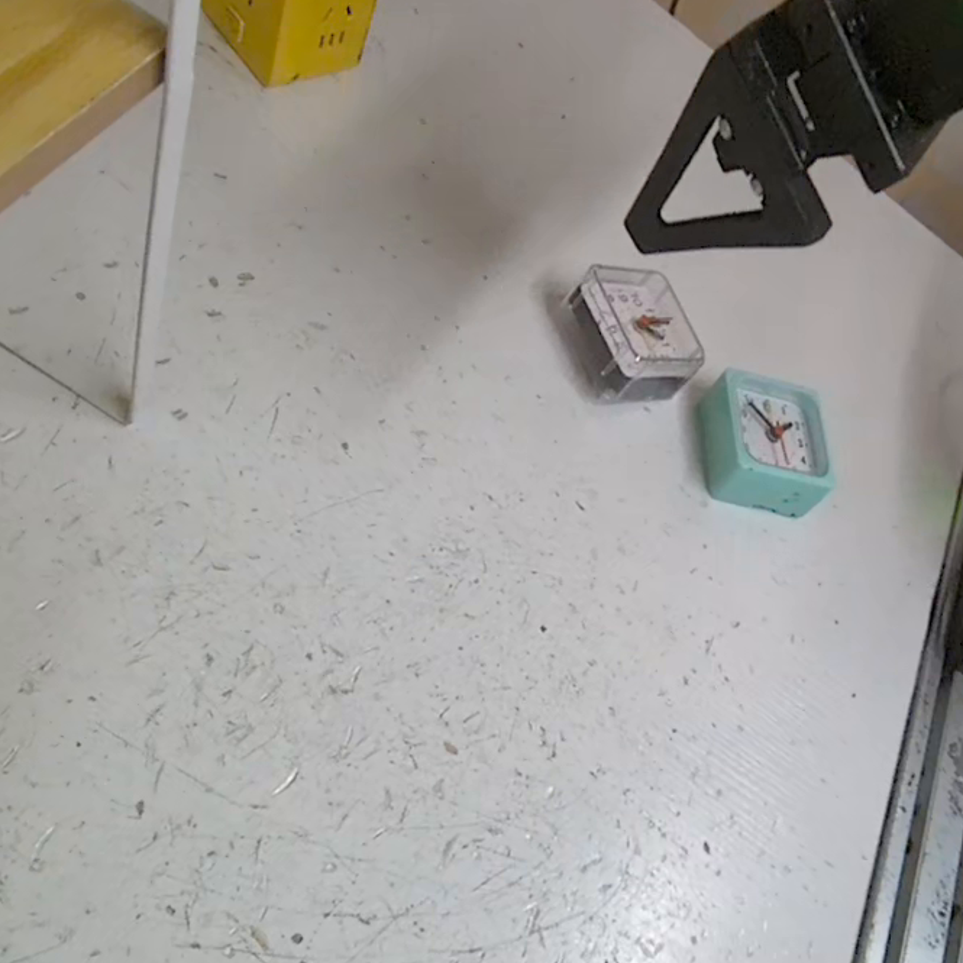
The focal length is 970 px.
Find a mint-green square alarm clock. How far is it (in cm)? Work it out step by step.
Position in the image: (762, 422)
Endpoints: (756, 375), (774, 513)
Span in the image = sqrt((774 - 756)**2 + (513 - 375)**2) = 139 px
True span ~ 6.9 cm
Depth = focal length * true span / span in the image = 970 * 6.9 / 139 = 48.2 cm
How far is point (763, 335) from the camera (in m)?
0.565
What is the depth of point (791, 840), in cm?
42.0
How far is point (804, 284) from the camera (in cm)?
60.4
